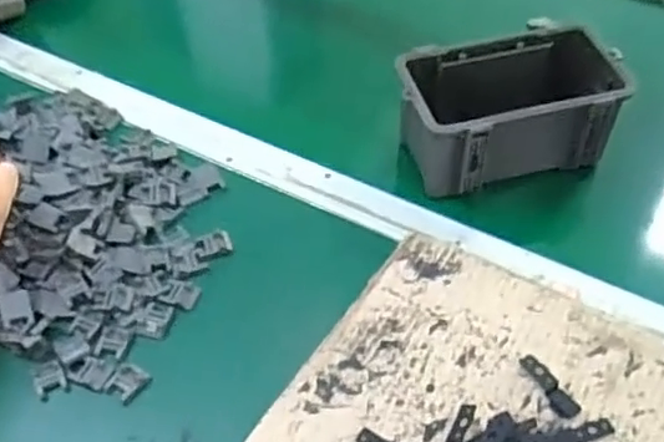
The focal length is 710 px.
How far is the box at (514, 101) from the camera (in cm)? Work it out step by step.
Edge pixels: (400, 128), (633, 87)
Actual span ≈ 19.7 cm
Span in the image = √((633 - 400)² + (128 - 87)²) = 237 px
Distance = focal length × actual span / span in the image = 710 × 19.7 / 237 = 59.0 cm
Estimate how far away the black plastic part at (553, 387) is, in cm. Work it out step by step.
Edge pixels: (522, 357), (574, 417)
Actual span ≈ 5.4 cm
Span in the image = √((574 - 522)² + (417 - 357)²) = 79 px
Distance = focal length × actual span / span in the image = 710 × 5.4 / 79 = 48.5 cm
